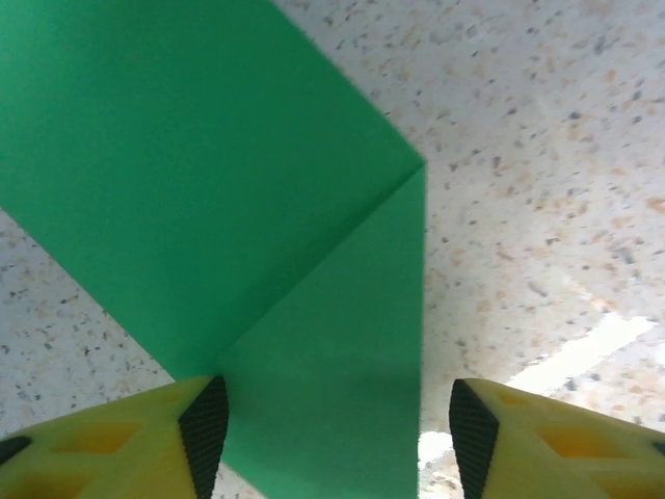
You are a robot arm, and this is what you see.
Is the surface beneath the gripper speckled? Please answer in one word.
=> Yes
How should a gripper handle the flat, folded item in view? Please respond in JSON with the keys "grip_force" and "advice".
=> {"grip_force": "light", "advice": "Pinch a raised edge or the fold gently, and lift slowly to avoid tearing or creasing it further."}
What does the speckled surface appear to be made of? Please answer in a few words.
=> Terrazzo or speckled stone
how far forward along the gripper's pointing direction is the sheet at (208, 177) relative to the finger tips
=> 5.2 cm
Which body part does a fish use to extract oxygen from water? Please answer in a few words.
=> Its gills
